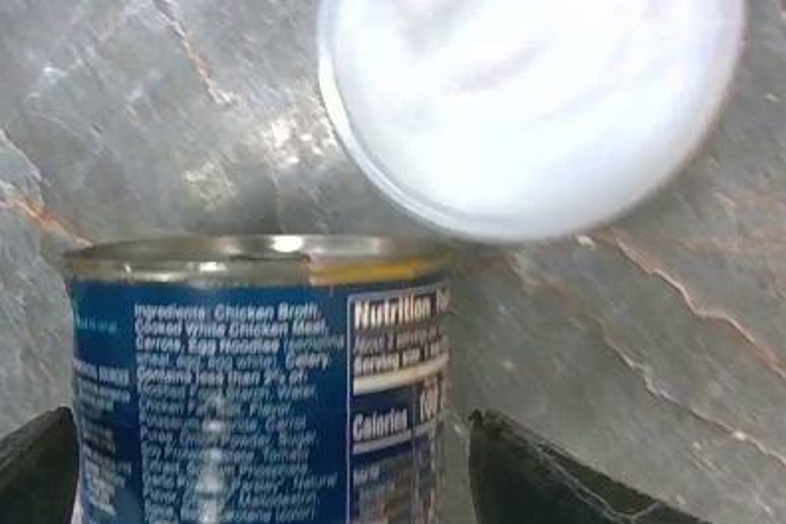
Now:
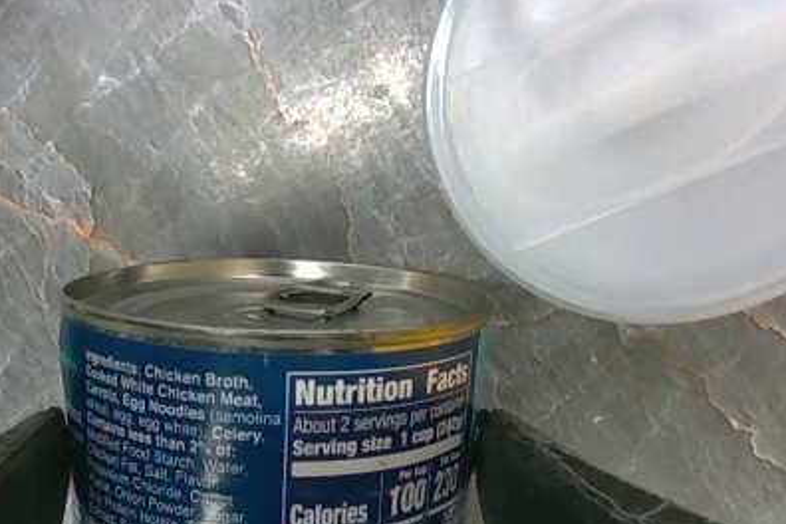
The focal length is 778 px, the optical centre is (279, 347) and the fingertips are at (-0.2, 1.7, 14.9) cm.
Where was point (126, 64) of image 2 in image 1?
[68, 55]
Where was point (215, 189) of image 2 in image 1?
[154, 168]
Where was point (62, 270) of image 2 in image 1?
[15, 250]
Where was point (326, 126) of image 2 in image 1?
[252, 105]
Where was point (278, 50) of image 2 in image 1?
[207, 38]
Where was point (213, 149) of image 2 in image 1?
[151, 131]
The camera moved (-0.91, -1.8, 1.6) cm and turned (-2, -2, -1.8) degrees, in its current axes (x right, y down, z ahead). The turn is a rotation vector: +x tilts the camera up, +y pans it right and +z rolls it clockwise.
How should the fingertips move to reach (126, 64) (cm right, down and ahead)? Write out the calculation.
Same point in image 1: (68, 55)
Lens distortion: small
Corrected for the turn = (68, 55) rotated by (2, 2, 1.8) degrees = (104, 20)
Shift in y = 20 - 64 = -44 px
Pixels from centre = 20 - 347 = -327 px
Depth = (focal length * move down - pixels from centre * move ahead) / shift = (778 * (-1.8) - (-327) * 1.6) / (-44) = (-1400.4 - (-523.2)) / (-44) = -877.2 / (-44) = 19.9 cm
Right of the camera = (x - centre x) * depth / focal length = (126 - 279) * 19.9 / 778 = -3.9 cm
Down from the camera = (y - centre y) * depth / focal length = (64 - 347) * 19.9 / 778 = -7.2 cm
Offset = (right, down, depth) - fingertips = (-3.9, -7.2, 19.9) - (-0.2, 1.7, 14.9) = (-3.7, -8.9, 5.0) cm
Would the fingertips close on that exact spot? no
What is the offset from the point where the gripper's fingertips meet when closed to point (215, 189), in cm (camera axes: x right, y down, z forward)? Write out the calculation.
Same point in image 1: (154, 168)
Lens distortion: small
Corrected for the turn = (154, 168) rotated by (2, 2, 1.8) degrees = (187, 137)
Shift in y = 137 - 189 = -52 px
Pixels from centre = 137 - 347 = -210 px
Depth = (focal length * move down - pixels from centre * move ahead) / shift = (778 * (-1.8) - (-210) * 1.6) / (-52) = (-1400.4 - (-336)) / (-52) = -1064.4 / (-52) = 20.5 cm
Right of the camera = (x - centre x) * depth / focal length = (215 - 279) * 20.5 / 778 = -1.7 cm
Down from the camera = (y - centre y) * depth / focal length = (189 - 347) * 20.5 / 778 = -4.2 cm
Offset = (right, down, depth) - fingertips = (-1.7, -4.2, 20.5) - (-0.2, 1.7, 14.9) = (-1.5, -5.9, 5.6) cm
Would the fingertips close on that exact spot? no
